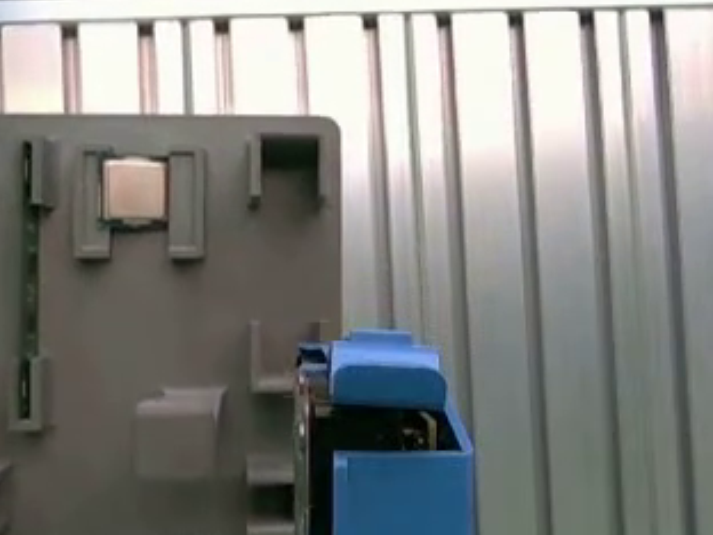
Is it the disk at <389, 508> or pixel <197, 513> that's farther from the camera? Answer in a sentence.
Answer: From the camera's viewpoint, the farther of the disk at <389, 508> and pixel <197, 513> is pixel <197, 513>.
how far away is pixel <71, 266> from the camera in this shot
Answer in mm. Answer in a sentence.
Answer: Relative to the camera, pixel <71, 266> sits at a depth of 451 millimeters.
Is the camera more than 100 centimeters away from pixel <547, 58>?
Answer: no
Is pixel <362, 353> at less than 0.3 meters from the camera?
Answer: yes
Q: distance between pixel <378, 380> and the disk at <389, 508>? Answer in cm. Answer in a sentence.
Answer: The actual distance between pixel <378, 380> and the disk at <389, 508> is close to 1.9 centimeters.
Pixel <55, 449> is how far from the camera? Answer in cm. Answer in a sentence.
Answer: The camera is separated from pixel <55, 449> by 44.6 centimeters.
